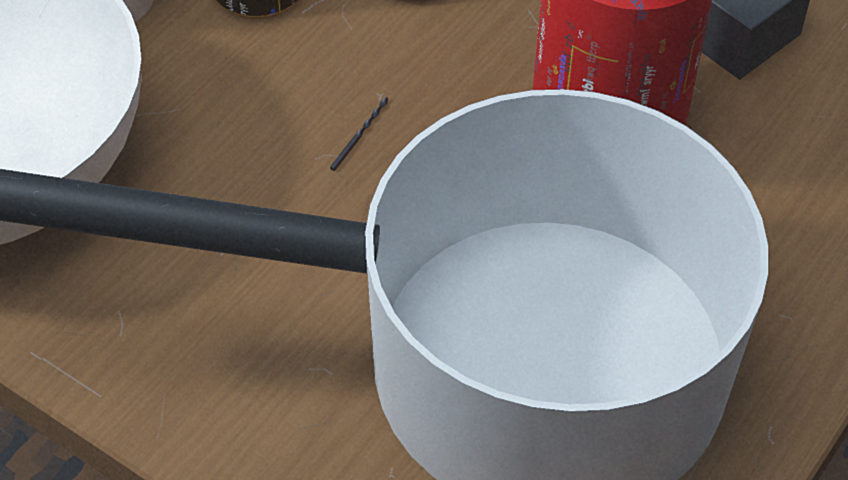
How far into the scene is the pot at 513,281, counting from the camera? Answer: Approx. 0.817 m
Estimate the camera's range to pixel 694,103. Answer: Approx. 0.893 m
Guess how far pixel 817,413 is from the lens. Answer: Approx. 0.779 m
What distance separates pixel 78,453 from the camera? Answer: Approx. 0.787 m
In this picture, how far from the camera is pixel 471,305? Answer: Approx. 0.808 m
I want to know how far the pot at 513,281 is from pixel 694,103. Answer: Approx. 0.155 m
What is the direct line distance between pixel 533,474 and pixel 78,453? Answer: Approx. 0.219 m
Tell me the distance from the viewpoint to pixel 533,474. Answer: Approx. 0.713 m
